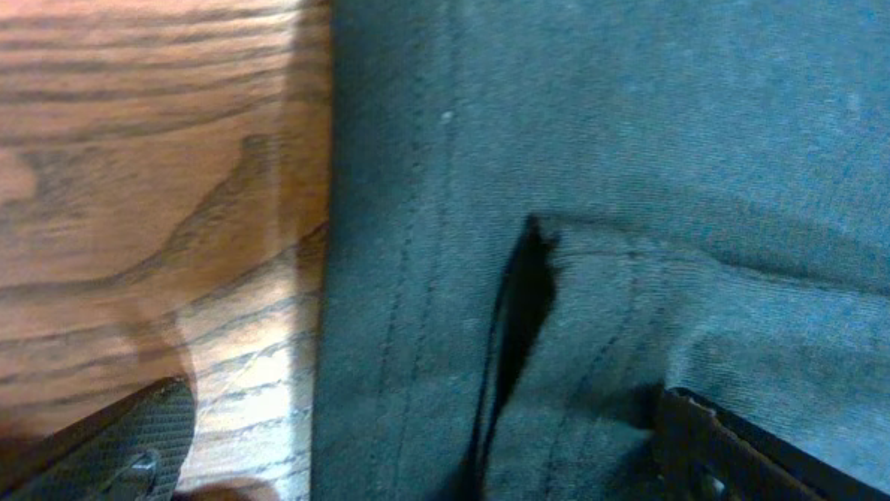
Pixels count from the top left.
<question>How much higher or lower than the tool line is the black garment located at x=652, y=103, as seen by the wrist camera? Use cm. Round it.</question>
<answer>5 cm up</answer>
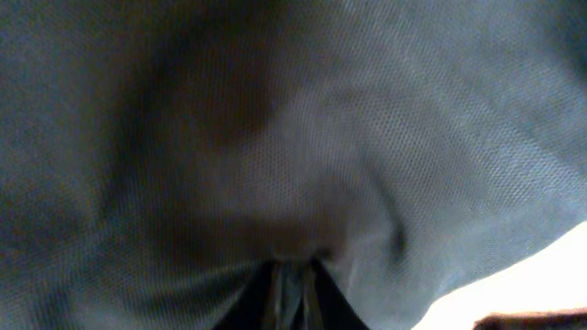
<question>How much higher or lower than the tool line is the black garment located at x=239, y=136, as seen by the wrist camera? Use cm. Round it.</question>
<answer>4 cm up</answer>
